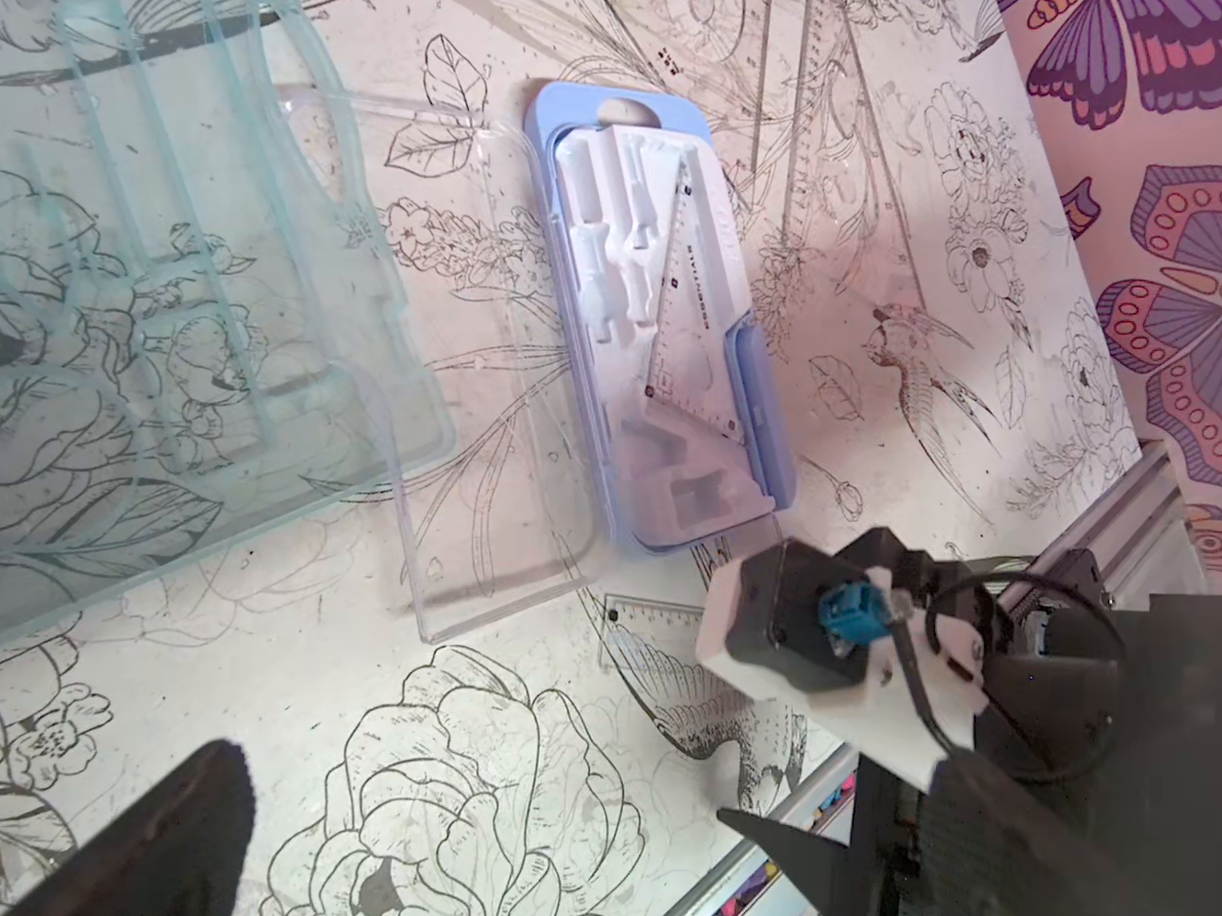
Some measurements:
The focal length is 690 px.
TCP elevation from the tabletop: 6.2 inches.
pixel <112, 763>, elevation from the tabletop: 0.0 inches.
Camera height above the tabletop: 9.7 inches.
